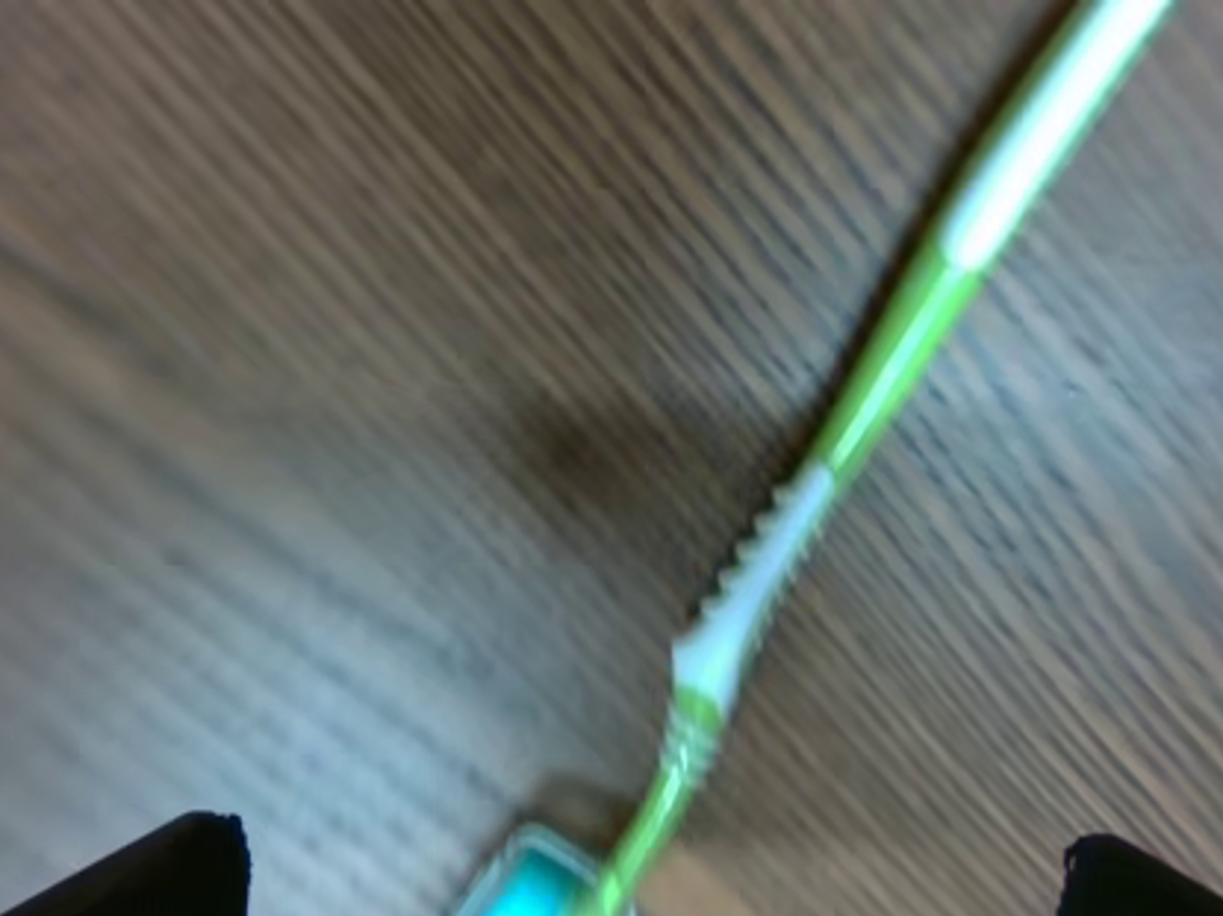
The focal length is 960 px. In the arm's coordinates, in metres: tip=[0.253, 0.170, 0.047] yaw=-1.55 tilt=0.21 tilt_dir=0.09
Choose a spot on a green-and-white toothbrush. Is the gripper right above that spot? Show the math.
Green-and-white toothbrush: at (823, 505)
Going straight down, the gripper lands at: (646, 666)
Error right in the image: about 0.025 m
Error up in the image: about 0.027 m
Image right, in the arm's axes = (cos(yaw), sin(yaw)) = (cos(-1.55), sin(-1.55)) = (0.021, -1.000)
Image up, in the arm's axes = (-sin(yaw), cos(yaw)) = (1.000, 0.021)
Move = error right * image right + error up * image up = 0.025 * (0.021, -1.000) + 0.027 * (1.000, 0.021) = (0.028, -0.024) m
Goal = tip + move = (0.253, 0.170) + (0.028, -0.024) = (0.281, 0.146) m
Distance to move = sqrt(0.028^2 + (-0.024)^2) = 0.037 m
Lined up (within 0.02 m)? 0.037 >= 0.02, so no
